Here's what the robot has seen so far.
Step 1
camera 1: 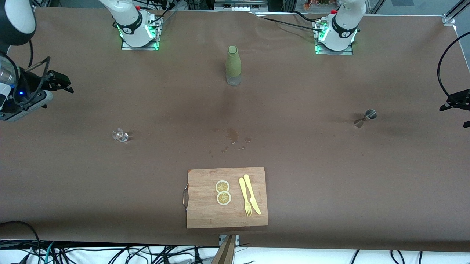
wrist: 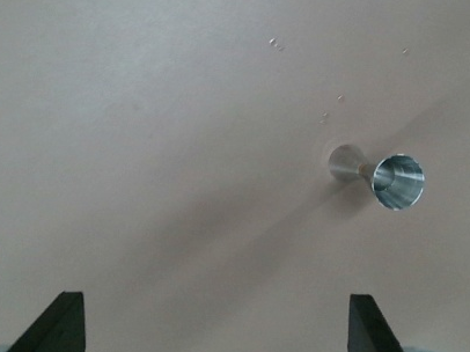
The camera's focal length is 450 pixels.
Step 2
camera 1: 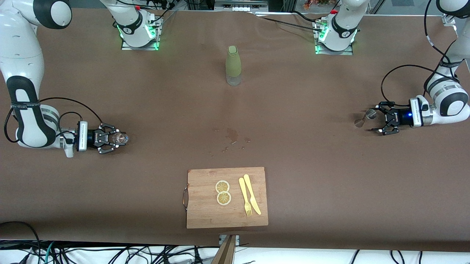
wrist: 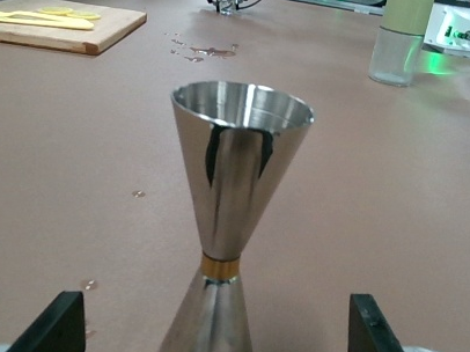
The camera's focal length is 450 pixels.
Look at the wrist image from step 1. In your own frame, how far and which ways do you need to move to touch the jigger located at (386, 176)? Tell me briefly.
5 inches right, 0 inches up and 9 inches forward, gripper frame.
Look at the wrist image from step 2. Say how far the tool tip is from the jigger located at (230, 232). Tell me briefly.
Roughly 1 inch.
